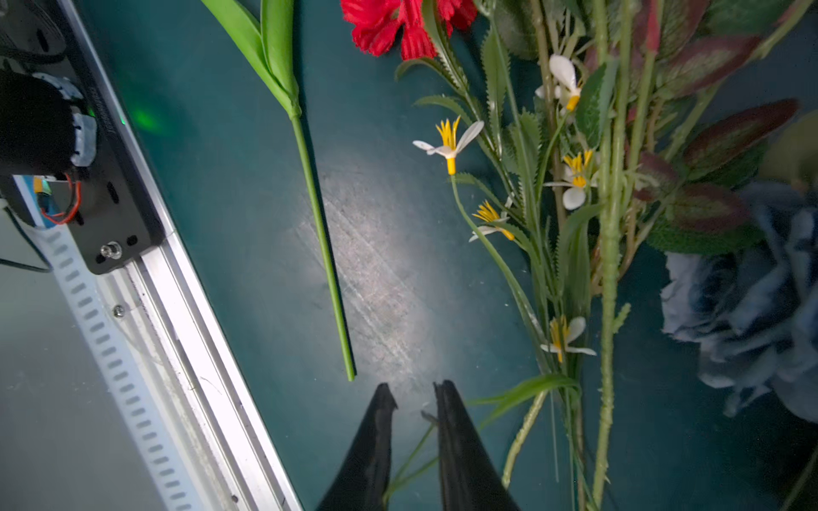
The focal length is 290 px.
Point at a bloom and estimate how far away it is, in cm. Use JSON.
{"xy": [566, 331], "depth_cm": 16.0}
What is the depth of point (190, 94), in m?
0.20
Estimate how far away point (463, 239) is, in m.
0.18
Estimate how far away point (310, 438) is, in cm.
22.1
